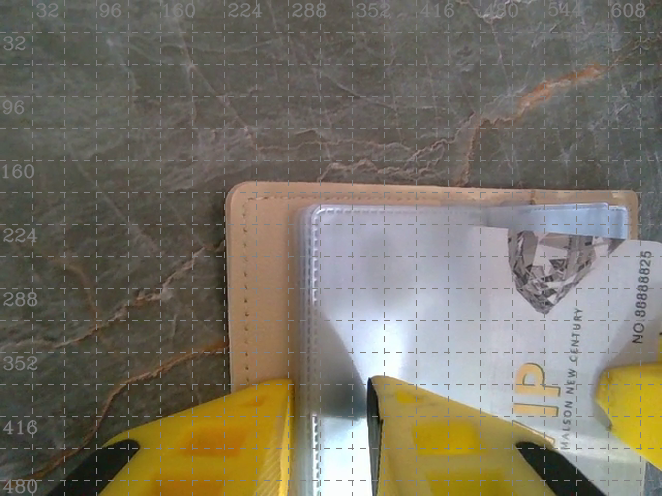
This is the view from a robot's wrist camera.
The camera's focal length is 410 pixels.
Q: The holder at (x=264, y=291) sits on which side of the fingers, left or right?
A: left
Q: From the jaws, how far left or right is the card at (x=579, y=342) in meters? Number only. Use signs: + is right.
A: 0.07
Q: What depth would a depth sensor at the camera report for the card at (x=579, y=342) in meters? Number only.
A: 0.11
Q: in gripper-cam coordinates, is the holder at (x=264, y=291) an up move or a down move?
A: up
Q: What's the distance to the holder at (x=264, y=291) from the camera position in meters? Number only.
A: 0.09
